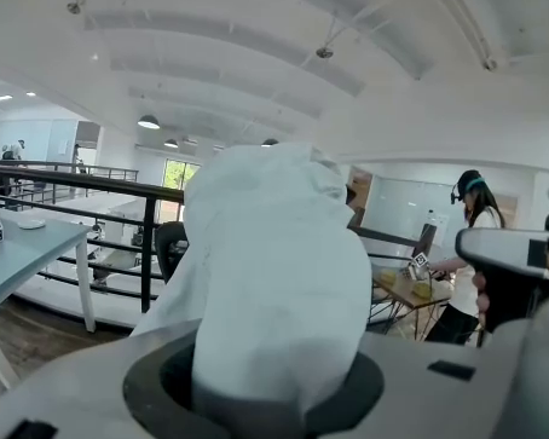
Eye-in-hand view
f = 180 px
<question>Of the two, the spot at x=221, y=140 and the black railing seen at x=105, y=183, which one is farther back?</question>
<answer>spot at x=221, y=140</answer>
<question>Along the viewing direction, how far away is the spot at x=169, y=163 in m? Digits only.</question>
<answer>6.74</answer>
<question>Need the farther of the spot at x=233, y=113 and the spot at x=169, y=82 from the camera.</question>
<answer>spot at x=233, y=113</answer>
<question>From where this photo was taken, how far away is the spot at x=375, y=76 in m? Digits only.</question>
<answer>2.85</answer>
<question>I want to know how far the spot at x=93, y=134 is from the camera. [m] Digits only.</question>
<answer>3.85</answer>
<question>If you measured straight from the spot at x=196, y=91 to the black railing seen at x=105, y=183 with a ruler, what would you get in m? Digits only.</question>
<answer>4.90</answer>
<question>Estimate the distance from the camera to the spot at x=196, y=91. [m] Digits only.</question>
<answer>4.19</answer>
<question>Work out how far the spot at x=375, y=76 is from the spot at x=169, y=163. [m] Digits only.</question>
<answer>7.47</answer>
